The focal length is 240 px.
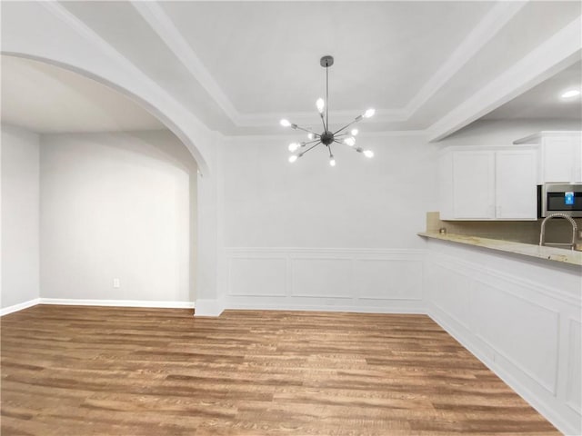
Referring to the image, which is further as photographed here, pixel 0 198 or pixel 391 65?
pixel 0 198

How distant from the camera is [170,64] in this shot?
2.04m

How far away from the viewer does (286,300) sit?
151 inches

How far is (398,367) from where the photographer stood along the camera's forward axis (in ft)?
7.66

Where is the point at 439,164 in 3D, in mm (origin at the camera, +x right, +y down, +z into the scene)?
(2236, -800, 3621)

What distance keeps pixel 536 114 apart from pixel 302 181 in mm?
3394

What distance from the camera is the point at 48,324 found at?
334 cm

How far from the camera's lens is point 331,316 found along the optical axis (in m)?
3.54

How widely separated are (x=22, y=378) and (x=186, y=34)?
11.0 ft

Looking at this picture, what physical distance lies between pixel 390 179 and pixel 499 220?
1.55 m

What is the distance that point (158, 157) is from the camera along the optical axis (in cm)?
396

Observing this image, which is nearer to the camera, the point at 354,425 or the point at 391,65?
the point at 354,425

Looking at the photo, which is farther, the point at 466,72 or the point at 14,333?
the point at 14,333

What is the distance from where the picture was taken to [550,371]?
1772 millimetres

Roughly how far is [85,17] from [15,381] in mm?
3092

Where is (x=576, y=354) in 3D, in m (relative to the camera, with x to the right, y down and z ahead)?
(1.91, 0.91, 1.61)

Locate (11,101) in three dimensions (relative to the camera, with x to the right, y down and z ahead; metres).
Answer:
(-3.42, -1.43, 2.95)

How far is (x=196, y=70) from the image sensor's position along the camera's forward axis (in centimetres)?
221

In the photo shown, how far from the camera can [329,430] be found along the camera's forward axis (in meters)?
1.67

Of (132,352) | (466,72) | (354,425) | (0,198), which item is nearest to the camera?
(354,425)

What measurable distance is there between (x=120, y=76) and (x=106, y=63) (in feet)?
0.43

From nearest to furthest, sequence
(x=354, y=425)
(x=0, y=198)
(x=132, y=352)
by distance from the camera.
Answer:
(x=354, y=425) < (x=132, y=352) < (x=0, y=198)

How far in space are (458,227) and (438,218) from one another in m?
0.35
